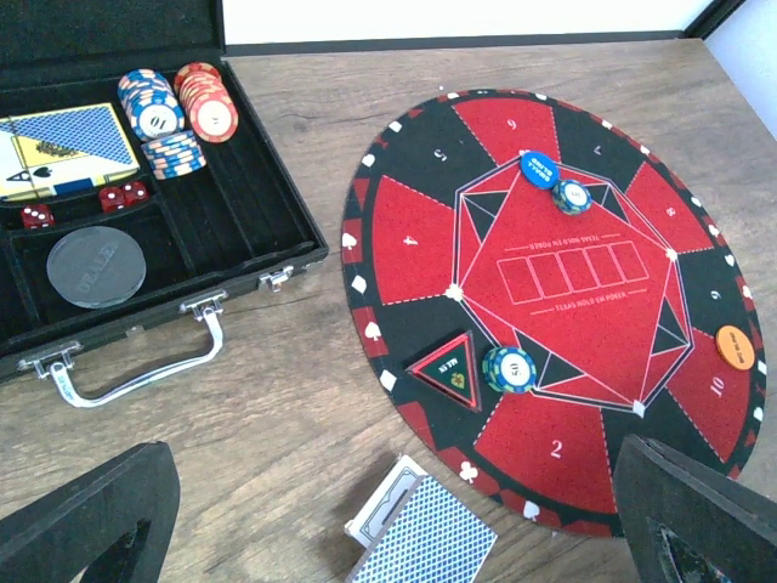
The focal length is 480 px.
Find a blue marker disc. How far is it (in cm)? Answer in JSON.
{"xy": [540, 170], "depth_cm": 52.3}
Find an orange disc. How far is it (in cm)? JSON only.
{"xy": [735, 346], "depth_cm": 51.1}
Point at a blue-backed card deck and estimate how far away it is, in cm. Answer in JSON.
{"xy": [74, 148], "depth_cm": 35.0}
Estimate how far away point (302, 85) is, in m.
0.476
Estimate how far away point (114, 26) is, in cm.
36.0
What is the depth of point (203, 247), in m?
0.366
